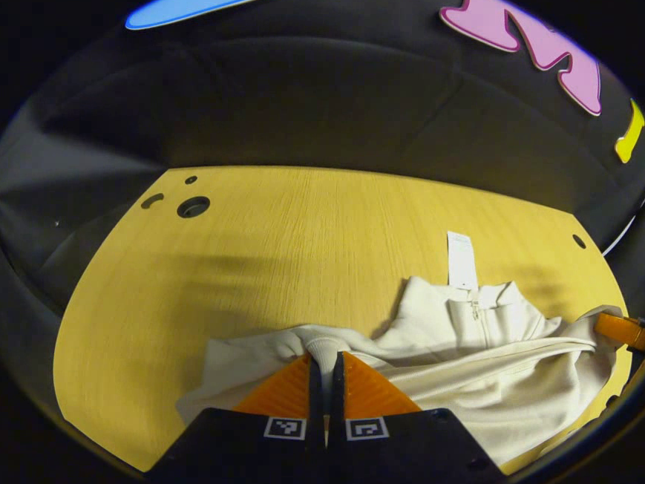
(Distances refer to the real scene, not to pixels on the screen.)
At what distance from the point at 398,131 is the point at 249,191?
0.258 m

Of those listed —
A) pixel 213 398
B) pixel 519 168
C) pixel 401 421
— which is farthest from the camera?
pixel 519 168

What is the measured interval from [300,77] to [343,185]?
21.1 centimetres

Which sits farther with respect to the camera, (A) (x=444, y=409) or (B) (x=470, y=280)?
(B) (x=470, y=280)

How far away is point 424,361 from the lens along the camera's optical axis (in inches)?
7.26

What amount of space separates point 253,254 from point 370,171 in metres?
0.275

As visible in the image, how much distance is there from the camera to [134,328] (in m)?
0.188

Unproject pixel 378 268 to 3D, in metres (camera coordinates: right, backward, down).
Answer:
(0.066, -0.269, 0.035)

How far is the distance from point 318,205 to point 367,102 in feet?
0.609

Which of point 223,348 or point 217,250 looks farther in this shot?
point 217,250

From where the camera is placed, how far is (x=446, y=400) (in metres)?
0.144

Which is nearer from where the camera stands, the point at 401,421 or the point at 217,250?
the point at 401,421

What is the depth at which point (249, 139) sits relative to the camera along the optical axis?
1.170ft

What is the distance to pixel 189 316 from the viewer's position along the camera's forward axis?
0.692 feet

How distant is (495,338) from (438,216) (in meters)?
0.227

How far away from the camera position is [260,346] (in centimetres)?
19.0

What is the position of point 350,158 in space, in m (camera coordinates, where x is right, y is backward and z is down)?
(0.048, -0.388, -0.165)

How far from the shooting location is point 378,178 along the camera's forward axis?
0.412 metres

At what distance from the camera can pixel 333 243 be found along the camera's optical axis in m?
0.292

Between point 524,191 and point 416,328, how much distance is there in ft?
1.561

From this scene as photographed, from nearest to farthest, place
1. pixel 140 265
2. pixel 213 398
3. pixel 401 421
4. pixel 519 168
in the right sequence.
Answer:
1. pixel 401 421
2. pixel 213 398
3. pixel 140 265
4. pixel 519 168

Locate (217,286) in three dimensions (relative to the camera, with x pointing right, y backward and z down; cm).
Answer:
(-11.5, -23.9, 5.5)

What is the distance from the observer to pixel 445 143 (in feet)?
1.054
